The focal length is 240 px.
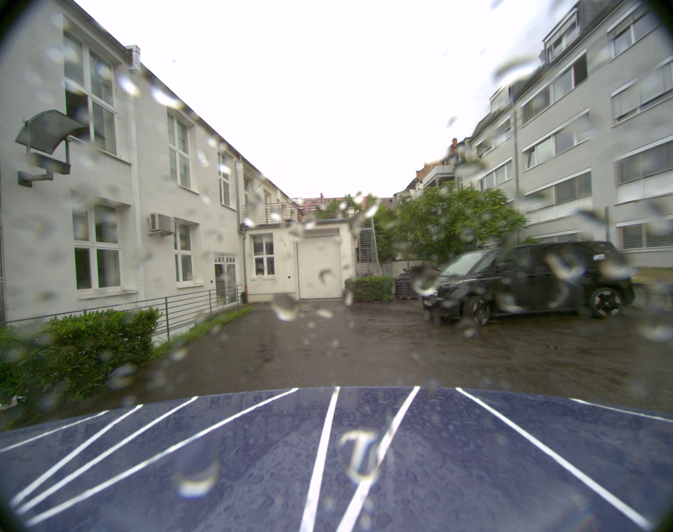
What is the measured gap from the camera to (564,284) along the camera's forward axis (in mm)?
5308

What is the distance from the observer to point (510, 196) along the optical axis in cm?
1779

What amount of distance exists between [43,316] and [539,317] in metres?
10.4

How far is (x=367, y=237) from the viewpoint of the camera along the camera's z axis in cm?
1909

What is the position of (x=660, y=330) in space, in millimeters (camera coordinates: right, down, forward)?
(6843, 1318, 5017)

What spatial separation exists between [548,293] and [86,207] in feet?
36.7

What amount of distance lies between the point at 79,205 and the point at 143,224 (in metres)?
1.36

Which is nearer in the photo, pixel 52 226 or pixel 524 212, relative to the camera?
pixel 52 226

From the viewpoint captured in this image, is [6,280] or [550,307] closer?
[6,280]

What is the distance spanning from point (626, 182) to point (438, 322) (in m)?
13.7

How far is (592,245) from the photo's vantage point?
12.3 metres

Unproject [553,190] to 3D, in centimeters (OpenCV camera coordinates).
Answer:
(1315, -476, 1441)

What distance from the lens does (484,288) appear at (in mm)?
5416

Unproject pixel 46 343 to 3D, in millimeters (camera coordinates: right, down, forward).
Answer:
(-3323, 851, 2691)

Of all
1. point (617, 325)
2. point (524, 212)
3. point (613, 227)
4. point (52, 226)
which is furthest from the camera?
point (524, 212)

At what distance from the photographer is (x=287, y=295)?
12.3 meters

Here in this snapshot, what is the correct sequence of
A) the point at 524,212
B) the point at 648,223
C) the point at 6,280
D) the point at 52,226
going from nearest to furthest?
the point at 6,280, the point at 52,226, the point at 648,223, the point at 524,212

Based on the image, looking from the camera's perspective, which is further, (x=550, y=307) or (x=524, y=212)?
(x=524, y=212)

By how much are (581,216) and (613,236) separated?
6.14ft

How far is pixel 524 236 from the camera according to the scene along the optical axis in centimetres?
1675

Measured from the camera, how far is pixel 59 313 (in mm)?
4951

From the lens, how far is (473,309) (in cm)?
533

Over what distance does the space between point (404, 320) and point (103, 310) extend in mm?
7933
